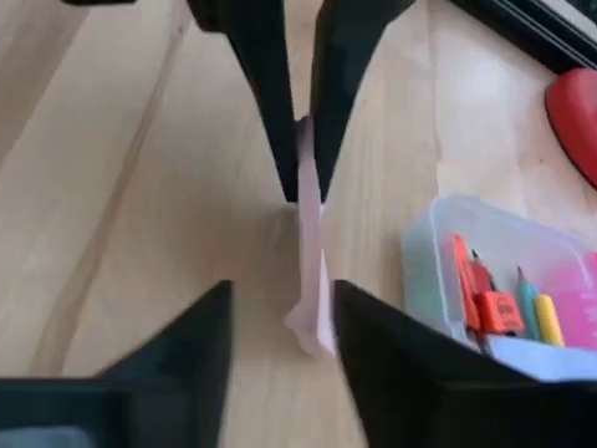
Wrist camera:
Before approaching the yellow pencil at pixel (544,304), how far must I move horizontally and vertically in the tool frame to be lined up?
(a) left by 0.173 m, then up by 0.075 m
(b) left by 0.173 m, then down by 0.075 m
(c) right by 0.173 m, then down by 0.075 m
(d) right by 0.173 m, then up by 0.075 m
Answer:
c
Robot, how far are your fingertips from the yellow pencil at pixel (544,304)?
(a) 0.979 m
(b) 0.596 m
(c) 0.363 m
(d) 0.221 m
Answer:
d
